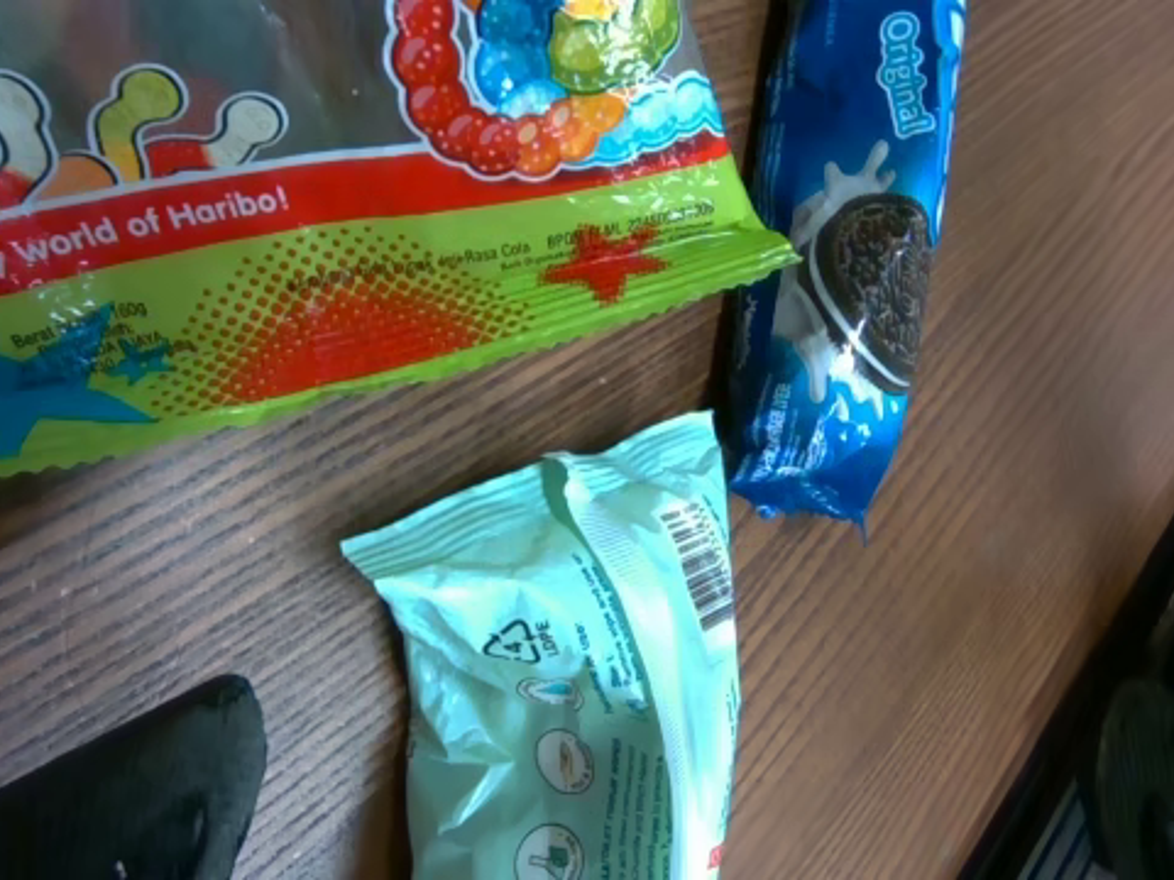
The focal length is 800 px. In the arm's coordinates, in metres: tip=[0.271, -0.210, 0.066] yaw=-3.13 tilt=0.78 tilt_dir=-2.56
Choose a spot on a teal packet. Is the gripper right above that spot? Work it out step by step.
Teal packet: pixel (556, 578)
Going straight down, the gripper lands at: (498, 637)
Error right in the picture ≈ 0.009 m
Error up in the picture ≈ 0.009 m
Picture right, in the arm's axes = (cos(yaw), sin(yaw)) = (cos(-3.13), sin(-3.13)) = (-1.000, -0.012)
Picture up, in the arm's axes = (-sin(yaw), cos(yaw)) = (0.012, -1.000)
Move = error right × picture right + error up × picture up = 0.009 × (-1.000, -0.012) + 0.009 × (0.012, -1.000) = (-0.009, -0.009) m
Goal = tip + move = (0.271, -0.210) + (-0.009, -0.009) = (0.262, -0.219) m
Distance to move = √((-0.009)² + (-0.009)²) = 0.013 m
Lined up (within 0.02 m)? 0.013 < 0.02, so yes
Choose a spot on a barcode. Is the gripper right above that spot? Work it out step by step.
Barcode: pixel (693, 526)
Going straight down, the gripper lands at: (498, 637)
Error right in the picture ≈ 0.046 m
Error up in the picture ≈ 0.012 m
Picture right, in the arm's axes = (cos(yaw), sin(yaw)) = (cos(-3.13), sin(-3.13)) = (-1.000, -0.012)
Picture up, in the arm's axes = (-sin(yaw), cos(yaw)) = (0.012, -1.000)
Move = error right × picture right + error up × picture up = 0.046 × (-1.000, -0.012) + 0.012 × (0.012, -1.000) = (-0.046, -0.013) m
Goal = tip + move = (0.271, -0.210) + (-0.046, -0.013) = (0.225, -0.223) m
Distance to move = √((-0.046)² + (-0.013)²) = 0.048 m
Lined up (within 0.02 m)? 0.048 ≥ 0.02, so no
